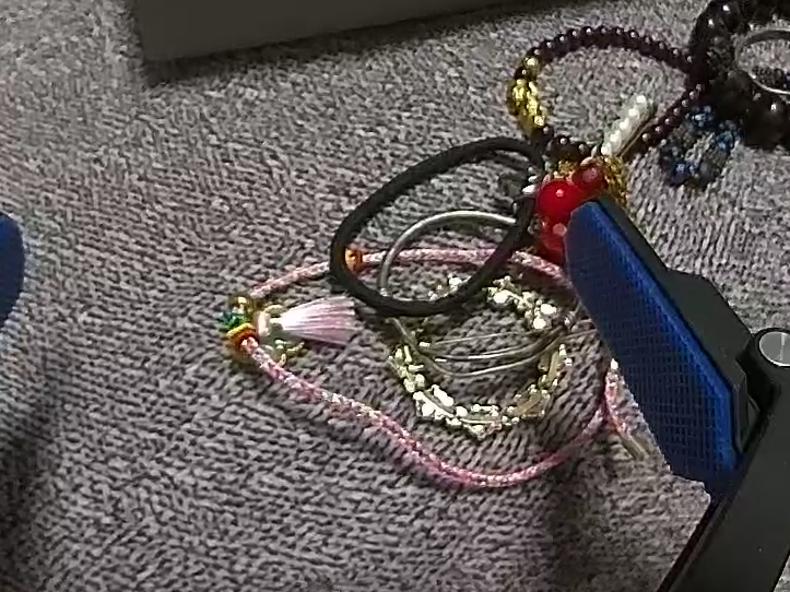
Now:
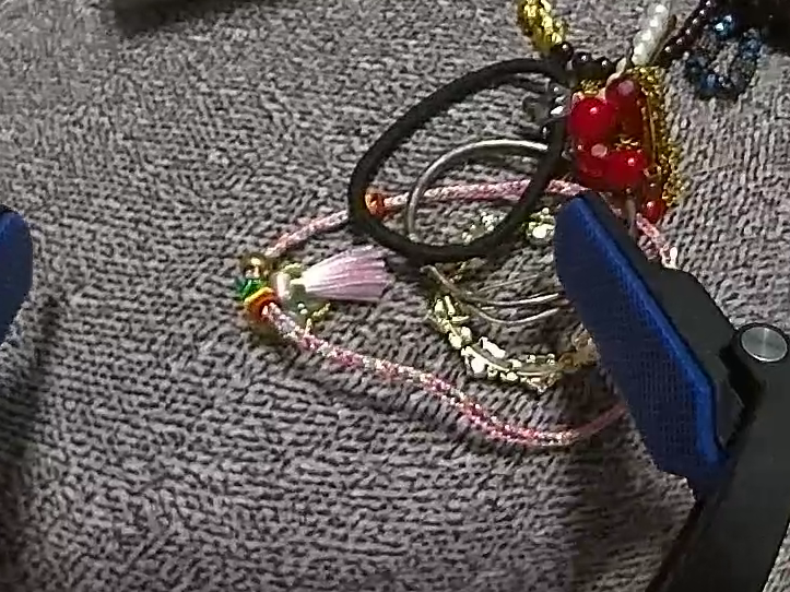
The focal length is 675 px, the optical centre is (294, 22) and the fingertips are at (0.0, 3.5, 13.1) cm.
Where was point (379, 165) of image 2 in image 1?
[363, 224]
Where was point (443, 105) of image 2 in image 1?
[426, 174]
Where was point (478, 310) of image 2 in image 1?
[431, 361]
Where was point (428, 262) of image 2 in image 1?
[394, 315]
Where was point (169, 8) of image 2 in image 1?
[191, 63]
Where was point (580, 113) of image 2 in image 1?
[547, 194]
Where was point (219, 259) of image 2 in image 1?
[211, 294]
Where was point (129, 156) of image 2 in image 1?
[141, 195]
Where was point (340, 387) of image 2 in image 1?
[304, 415]
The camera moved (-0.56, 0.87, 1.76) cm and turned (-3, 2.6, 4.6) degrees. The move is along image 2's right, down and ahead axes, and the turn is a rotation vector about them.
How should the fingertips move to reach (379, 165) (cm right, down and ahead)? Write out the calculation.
Same point in image 1: (363, 224)
Lens distortion: small
Without the rotation = (363, 224) rotated by (3, -2.6, -4.6) degrees = (346, 181)
Parallax in x = 346 - 379 = -33 px
Pixels from centre = 346 - 294 = 52 px
Depth = (focal length × move right - pixels from centre × move ahead) / parallax = (675 × (-0.56) - 52 × 1.76) / (-33) = (-378 - 91.52) / (-33) = -469.52 / (-33) = 14.2 cm
Right of the camera = (x - centre x) × depth / focal length = (379 - 294) × 14.2 / 675 = 1.8 cm
Down from the camera = (y - centre y) × depth / focal length = (165 - 22) × 14.2 / 675 = 3.0 cm
Offset = (right, down, depth) - fingertips = (1.8, 3.0, 14.2) - (0.0, 3.5, 13.1) = (1.8, -0.5, 1.1) cm
Would the fingertips close on that exact spot? maybe
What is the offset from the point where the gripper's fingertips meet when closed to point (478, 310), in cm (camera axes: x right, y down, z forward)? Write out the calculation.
Same point in image 1: (431, 361)
Lens distortion: large, but it mostly cancels out here
Without the rotation = (431, 361) rotated by (3, -2.6, -4.6) degrees = (421, 305)
Parallax in x = 421 - 478 = -57 px
Pixels from centre = 421 - 294 = 127 px
Depth = (focal length × move right - pixels from centre × move ahead) / parallax = (675 × (-0.56) - 127 × 1.76) / (-57) = (-378 - 223.52) / (-57) = -601.52 / (-57) = 10.6 cm
Right of the camera ≈ 3.2 cm
Down from the camera ≈ 5.0 cm
Offset = (right, down, depth) - fingertips = (3.2, 5.0, 10.6) - (0.0, 3.5, 13.1) = (3.2, 1.5, -2.5) cm
Would the fingertips close on that exact spot? maybe
